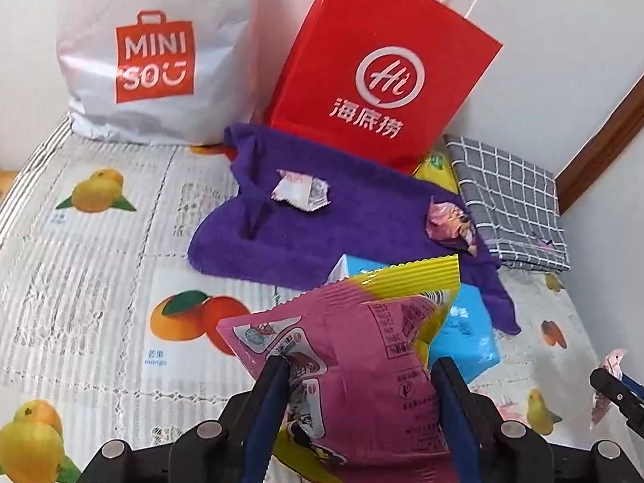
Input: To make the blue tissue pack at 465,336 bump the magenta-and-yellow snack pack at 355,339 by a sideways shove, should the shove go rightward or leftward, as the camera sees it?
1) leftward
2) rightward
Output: 1)
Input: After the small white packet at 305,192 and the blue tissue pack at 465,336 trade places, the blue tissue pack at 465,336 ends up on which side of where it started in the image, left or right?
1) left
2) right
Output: 1)
